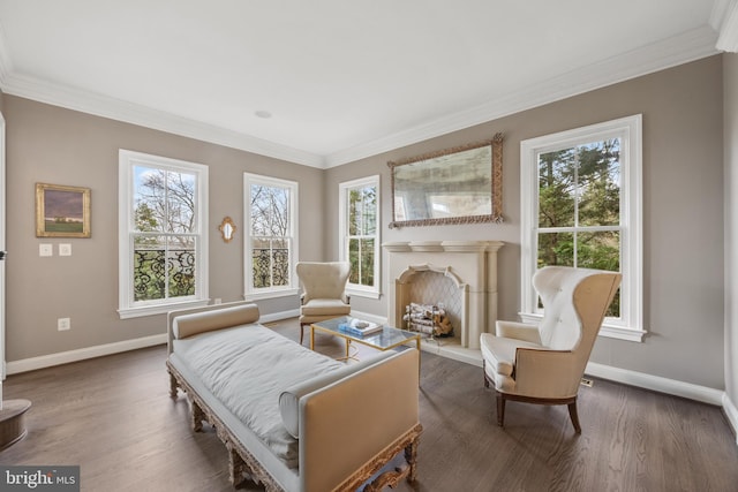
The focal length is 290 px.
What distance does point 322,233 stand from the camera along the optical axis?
17.5ft

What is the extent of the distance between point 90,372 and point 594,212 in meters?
4.96

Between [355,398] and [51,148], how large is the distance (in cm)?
386

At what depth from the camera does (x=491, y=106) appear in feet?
10.6

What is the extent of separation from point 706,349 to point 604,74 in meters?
2.37

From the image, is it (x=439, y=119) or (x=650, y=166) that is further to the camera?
(x=439, y=119)

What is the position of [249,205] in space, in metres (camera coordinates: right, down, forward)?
(-1.77, -0.60, 4.32)

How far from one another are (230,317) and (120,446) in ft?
3.28

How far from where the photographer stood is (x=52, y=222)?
9.45 ft

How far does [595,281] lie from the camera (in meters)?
1.81

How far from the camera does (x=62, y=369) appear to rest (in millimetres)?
2812

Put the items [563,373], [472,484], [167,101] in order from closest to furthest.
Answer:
[472,484] < [563,373] < [167,101]

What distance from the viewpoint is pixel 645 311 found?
243 centimetres

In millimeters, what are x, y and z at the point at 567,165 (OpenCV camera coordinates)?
(1966, -798, 2885)

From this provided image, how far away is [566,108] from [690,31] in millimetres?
849

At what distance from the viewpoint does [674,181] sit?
7.61 feet

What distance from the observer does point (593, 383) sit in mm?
2549

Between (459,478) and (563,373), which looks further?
(563,373)

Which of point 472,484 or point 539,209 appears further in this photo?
point 539,209

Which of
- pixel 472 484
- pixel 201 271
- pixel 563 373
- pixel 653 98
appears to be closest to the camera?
pixel 472 484

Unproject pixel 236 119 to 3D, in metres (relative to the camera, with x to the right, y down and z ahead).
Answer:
(-1.66, -1.59, 3.66)

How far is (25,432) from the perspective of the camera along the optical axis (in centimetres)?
184

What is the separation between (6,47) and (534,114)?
15.2 feet
